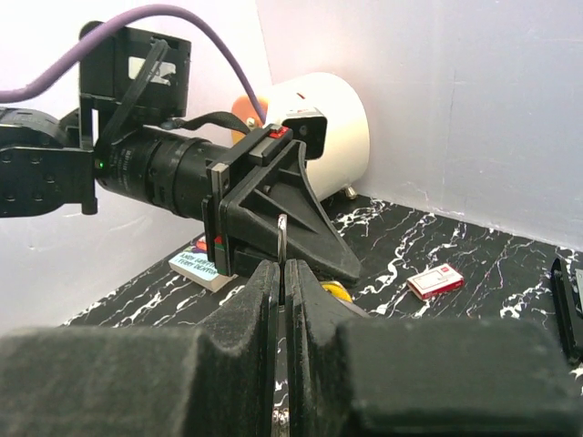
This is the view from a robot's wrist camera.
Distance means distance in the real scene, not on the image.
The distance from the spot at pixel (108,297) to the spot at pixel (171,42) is 21 in.
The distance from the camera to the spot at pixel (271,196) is 9 in.
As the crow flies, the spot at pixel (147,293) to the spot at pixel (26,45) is 17 in.
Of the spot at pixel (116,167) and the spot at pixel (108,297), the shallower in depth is the spot at pixel (116,167).
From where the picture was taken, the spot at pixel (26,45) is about 20 in away.
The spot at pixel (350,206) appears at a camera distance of 29 in.
